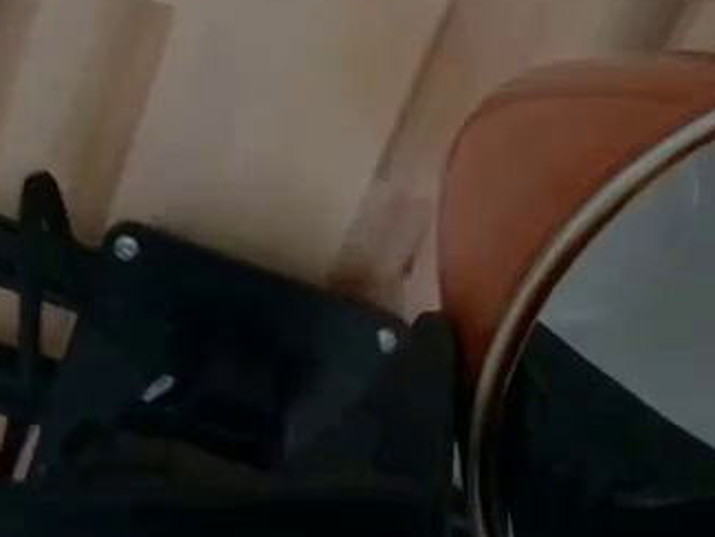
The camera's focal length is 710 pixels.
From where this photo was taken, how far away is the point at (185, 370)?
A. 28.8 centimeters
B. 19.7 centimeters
A.
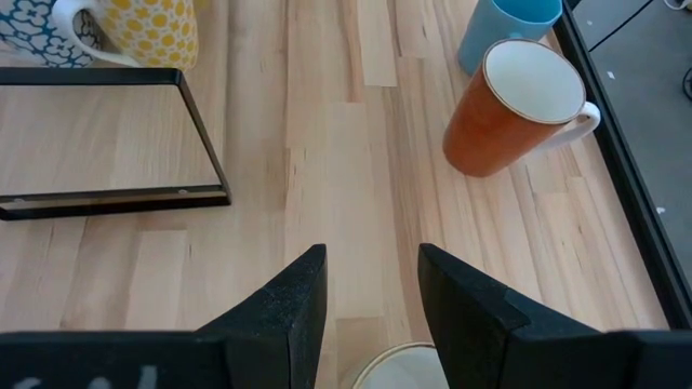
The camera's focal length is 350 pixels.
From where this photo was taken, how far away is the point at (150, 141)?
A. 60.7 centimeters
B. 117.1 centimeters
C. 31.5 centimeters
C.
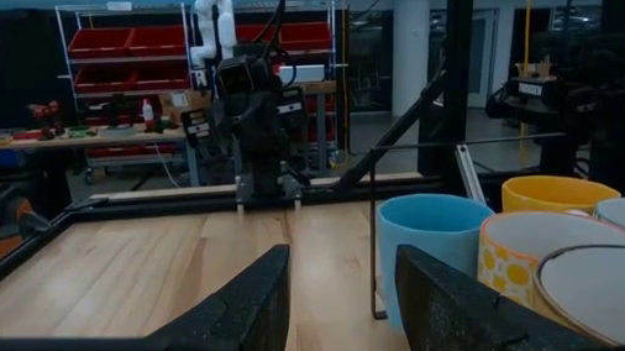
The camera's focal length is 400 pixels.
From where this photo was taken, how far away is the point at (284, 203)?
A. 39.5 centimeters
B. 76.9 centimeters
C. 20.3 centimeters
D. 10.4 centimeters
B.
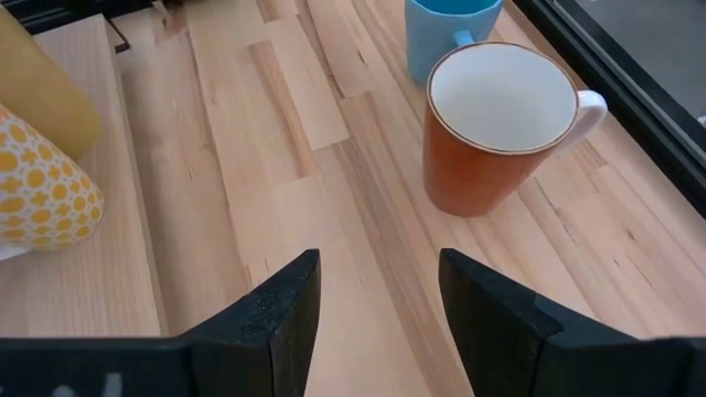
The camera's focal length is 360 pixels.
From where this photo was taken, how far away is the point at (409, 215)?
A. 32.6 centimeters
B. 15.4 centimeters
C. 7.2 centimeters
A.
